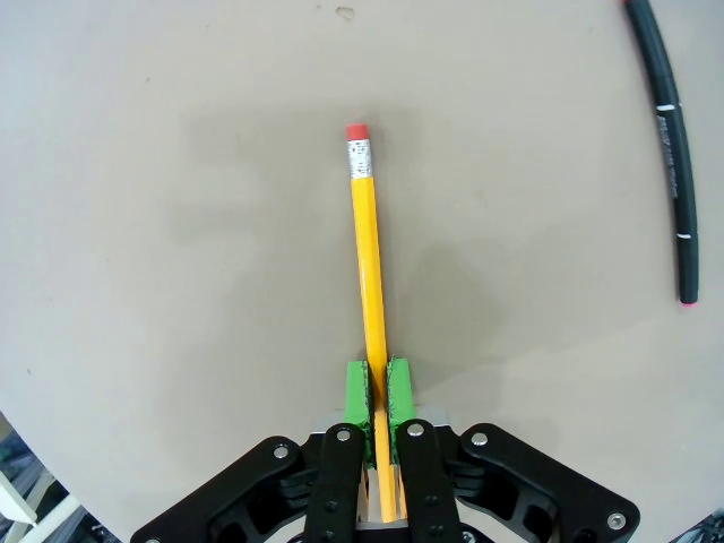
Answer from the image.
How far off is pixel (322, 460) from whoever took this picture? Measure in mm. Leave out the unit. 94
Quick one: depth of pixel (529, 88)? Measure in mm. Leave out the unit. 122
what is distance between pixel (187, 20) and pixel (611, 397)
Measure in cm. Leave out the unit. 23.9
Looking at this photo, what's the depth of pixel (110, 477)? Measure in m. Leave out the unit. 0.205
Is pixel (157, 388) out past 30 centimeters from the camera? no
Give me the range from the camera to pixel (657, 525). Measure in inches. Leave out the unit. 8.0
